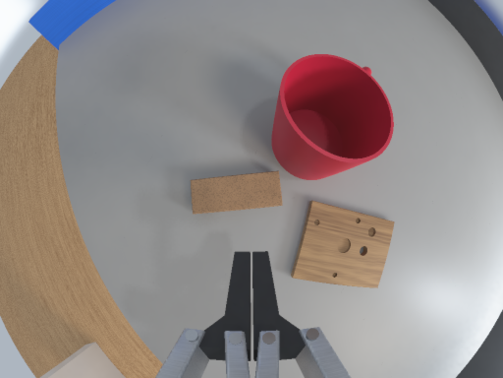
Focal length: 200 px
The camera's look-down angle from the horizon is 84 deg.
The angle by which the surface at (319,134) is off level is 0 deg.
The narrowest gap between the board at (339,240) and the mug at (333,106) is 0.8 in.
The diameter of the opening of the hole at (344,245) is 0.6 in.
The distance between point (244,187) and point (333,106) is 4.6 in.
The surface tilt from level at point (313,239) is 0 deg.
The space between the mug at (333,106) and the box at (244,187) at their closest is 0.3 in.
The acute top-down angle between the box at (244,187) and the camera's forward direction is 84 deg.
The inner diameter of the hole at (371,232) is 0.4 in.
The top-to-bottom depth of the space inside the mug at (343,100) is 3.2 in.
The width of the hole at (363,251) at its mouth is 0.4 in.
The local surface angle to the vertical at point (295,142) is 1 deg.
